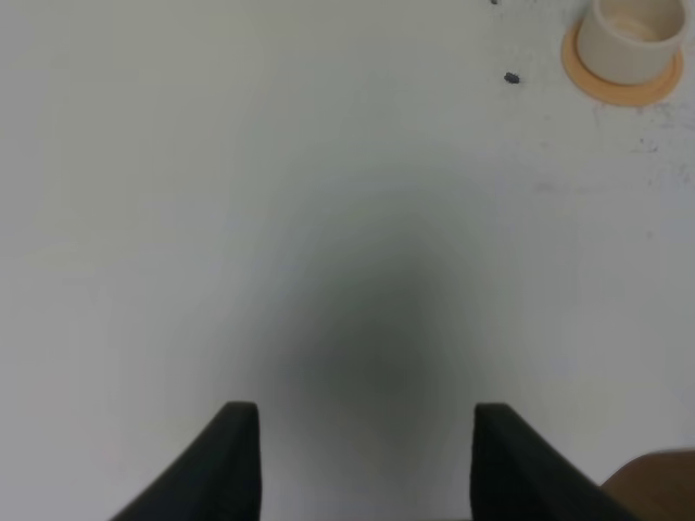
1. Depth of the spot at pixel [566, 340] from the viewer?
12.0 inches
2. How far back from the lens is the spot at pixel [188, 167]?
13.6 inches
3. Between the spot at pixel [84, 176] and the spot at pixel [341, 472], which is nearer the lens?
The spot at pixel [341, 472]
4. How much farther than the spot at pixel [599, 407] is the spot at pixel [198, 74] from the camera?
3.1 inches
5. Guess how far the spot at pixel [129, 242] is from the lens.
12.9 inches
